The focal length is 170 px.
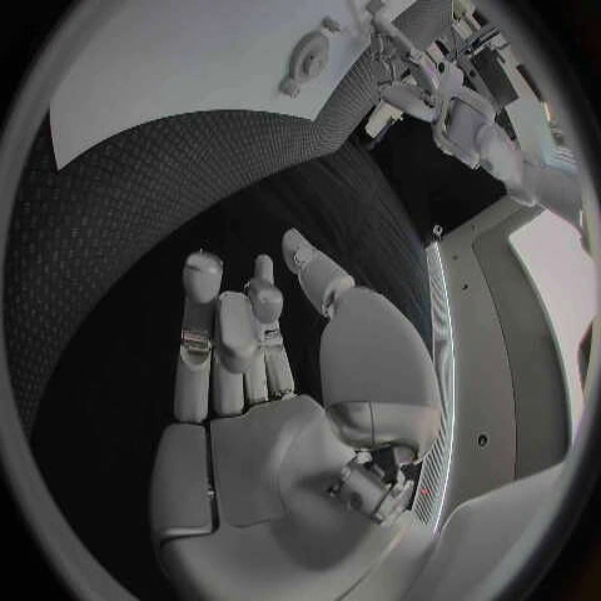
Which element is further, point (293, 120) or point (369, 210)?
point (369, 210)

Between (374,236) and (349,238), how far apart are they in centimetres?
39.9

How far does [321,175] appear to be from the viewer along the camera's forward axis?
1.275 metres

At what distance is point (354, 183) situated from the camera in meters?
1.551

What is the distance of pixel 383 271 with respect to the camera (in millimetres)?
1377

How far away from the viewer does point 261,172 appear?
0.305 meters

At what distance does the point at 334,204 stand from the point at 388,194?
1.335 meters

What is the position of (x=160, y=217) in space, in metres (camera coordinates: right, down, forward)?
(-0.161, -0.080, 0.158)

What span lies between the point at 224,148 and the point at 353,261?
3.765 ft

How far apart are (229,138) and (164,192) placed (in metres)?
0.093

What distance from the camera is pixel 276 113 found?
187 millimetres

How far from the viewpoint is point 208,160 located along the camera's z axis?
165 mm

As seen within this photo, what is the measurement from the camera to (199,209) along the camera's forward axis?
219 millimetres

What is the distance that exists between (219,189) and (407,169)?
2789mm

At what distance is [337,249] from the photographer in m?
1.129

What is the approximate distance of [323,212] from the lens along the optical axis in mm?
1162

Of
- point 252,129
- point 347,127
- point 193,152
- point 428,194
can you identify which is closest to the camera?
point 193,152

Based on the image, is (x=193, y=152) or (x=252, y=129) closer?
(x=193, y=152)

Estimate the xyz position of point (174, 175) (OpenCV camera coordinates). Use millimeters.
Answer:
(-128, -106, 136)

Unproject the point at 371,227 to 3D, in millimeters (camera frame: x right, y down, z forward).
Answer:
(722, -551, 1456)

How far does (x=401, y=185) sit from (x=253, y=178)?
2770 mm

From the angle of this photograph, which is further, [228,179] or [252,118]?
[228,179]

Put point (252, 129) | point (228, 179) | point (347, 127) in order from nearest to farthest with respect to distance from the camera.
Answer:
point (252, 129)
point (228, 179)
point (347, 127)
